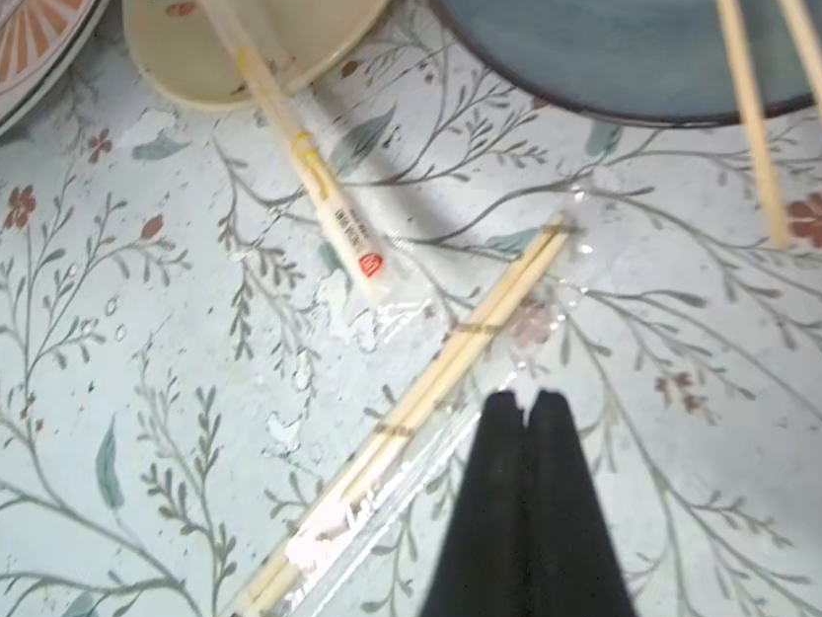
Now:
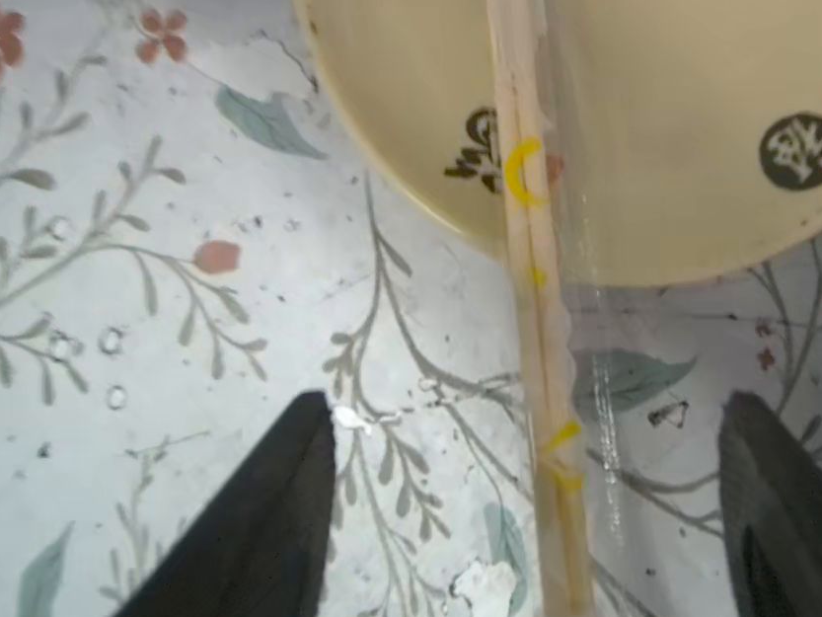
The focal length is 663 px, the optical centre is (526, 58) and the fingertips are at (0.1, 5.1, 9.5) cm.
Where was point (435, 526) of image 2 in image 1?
[296, 277]
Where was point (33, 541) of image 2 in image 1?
[96, 439]
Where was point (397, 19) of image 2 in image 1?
[198, 52]
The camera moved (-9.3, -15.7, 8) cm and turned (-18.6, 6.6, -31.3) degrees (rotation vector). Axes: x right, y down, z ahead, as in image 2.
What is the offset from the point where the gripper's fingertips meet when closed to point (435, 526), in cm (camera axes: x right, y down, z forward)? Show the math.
Match in image 1: (296, 277)
Lens distortion: small
Without the rotation = (296, 277) rotated by (18.6, -6.6, 31.3) degrees = (189, -105)
Disparity in y = -105 - 526 = -631 px
Pixels from centre = -105 - 58 = -163 px
Depth = (focal length · move down - pixels from centre · move ahead) / disparity = (663 · (-15.7) - (-163) · 8) / (-631) = (-10409.1 - (-1304)) / (-631) = -9105.1 / (-631) = 14.4 cm
Right of the camera ≈ -2.0 cm
Down from the camera ≈ 9.5 cm
Offset = (right, down, depth) - fingertips = (-2.0, 9.5, 14.4) - (0.1, 5.1, 9.5) = (-2.1, 4.4, 4.9) cm
If I closed now, would that point be between the fingertips? no
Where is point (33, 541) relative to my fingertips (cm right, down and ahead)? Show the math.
Match in image 1: (96, 439)
Lens distortion: small
Without the rotation = (96, 439) rotated by (18.6, -6.6, 31.3) degrees = (-70, -71)
Disparity in y = -71 - 541 = -612 px
Pixels from centre = -71 - 58 = -129 px
Depth = (focal length · move down - pixels from centre · move ahead) / disparity = (663 · (-15.7) - (-129) · 8) / (-612) = (-10409.1 - (-1032)) / (-612) = -9377.1 / (-612) = 15.3 cm
Right of the camera ≈ -11.4 cm
Down from the camera ≈ 10.4 cm
Offset = (right, down, depth) - fingertips = (-11.4, 10.4, 15.3) - (0.1, 5.1, 9.5) = (-11.5, 5.3, 5.8) cm
If I closed now, would that point be between the fingertips? no
